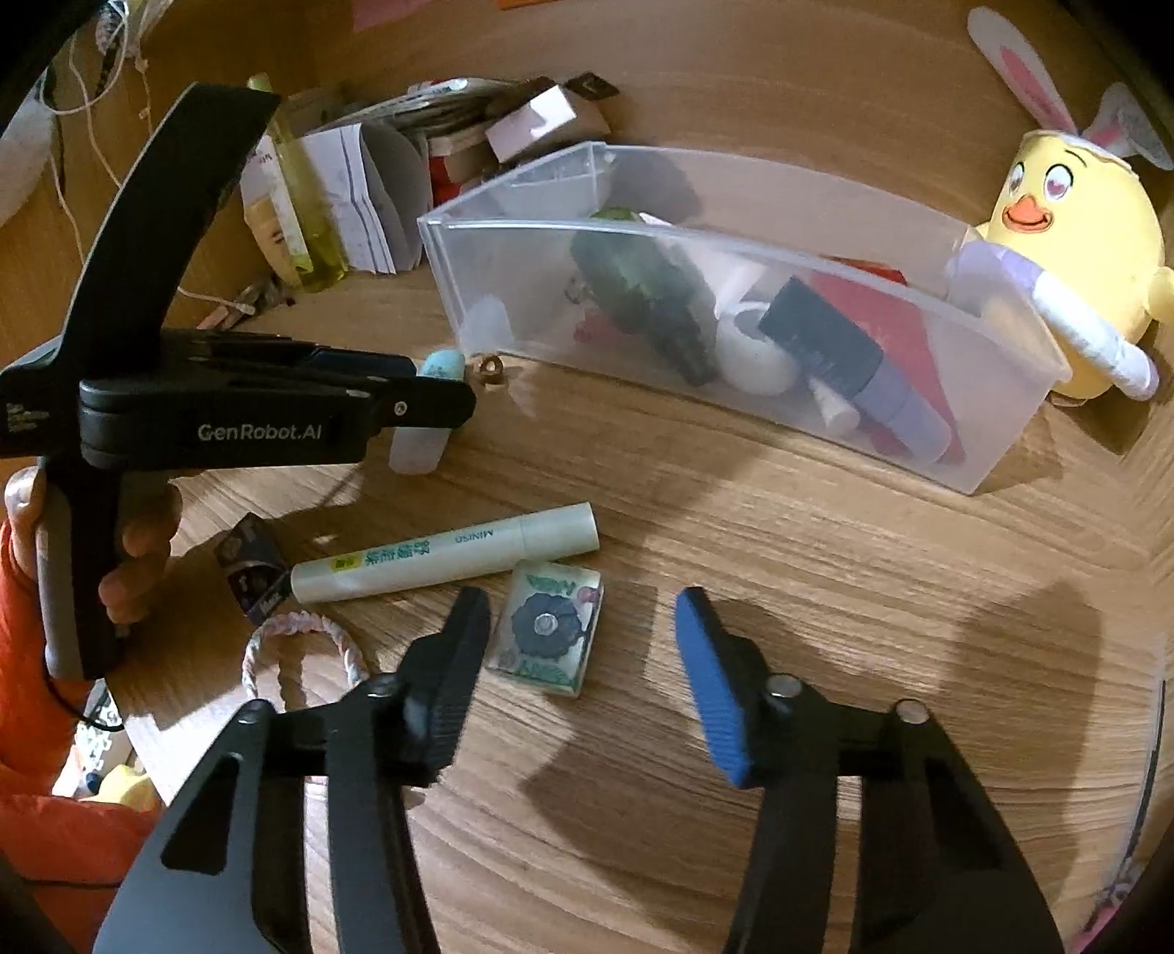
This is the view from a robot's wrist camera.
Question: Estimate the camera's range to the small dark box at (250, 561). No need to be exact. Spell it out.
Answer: fifteen centimetres

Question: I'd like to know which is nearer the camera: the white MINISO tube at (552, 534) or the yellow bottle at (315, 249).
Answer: the white MINISO tube

